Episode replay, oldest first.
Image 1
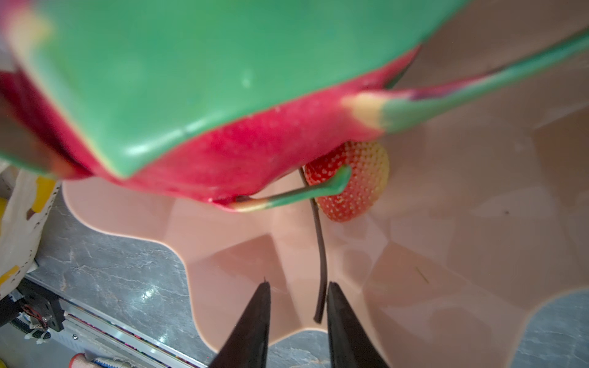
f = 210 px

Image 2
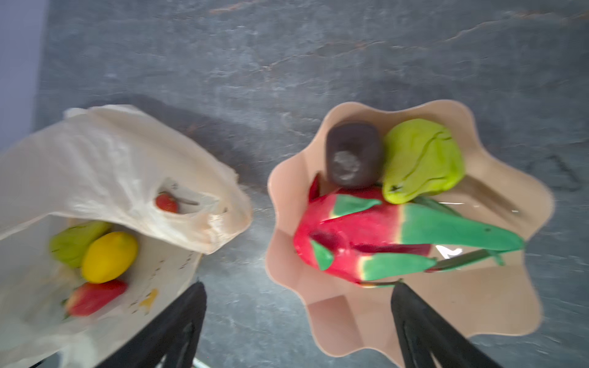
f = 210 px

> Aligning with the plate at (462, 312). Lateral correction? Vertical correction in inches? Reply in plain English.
6.4 inches right and 4.5 inches down should do it.
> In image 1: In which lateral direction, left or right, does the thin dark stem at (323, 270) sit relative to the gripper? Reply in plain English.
From what I can see, right.
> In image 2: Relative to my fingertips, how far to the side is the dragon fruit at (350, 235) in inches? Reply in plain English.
It comes to 1.8 inches right.
